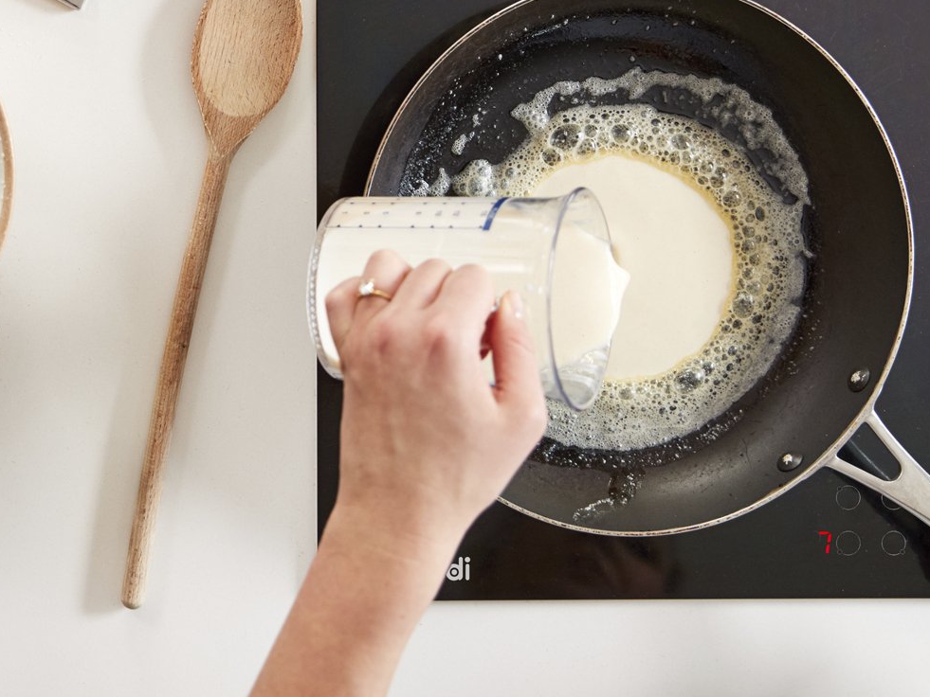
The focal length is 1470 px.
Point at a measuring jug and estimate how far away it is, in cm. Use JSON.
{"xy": [513, 260], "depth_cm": 68.6}
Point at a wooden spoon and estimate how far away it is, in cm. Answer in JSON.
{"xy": [227, 114], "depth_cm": 79.6}
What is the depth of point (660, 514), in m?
0.80
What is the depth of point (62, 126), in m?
0.81
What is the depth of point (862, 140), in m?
0.80
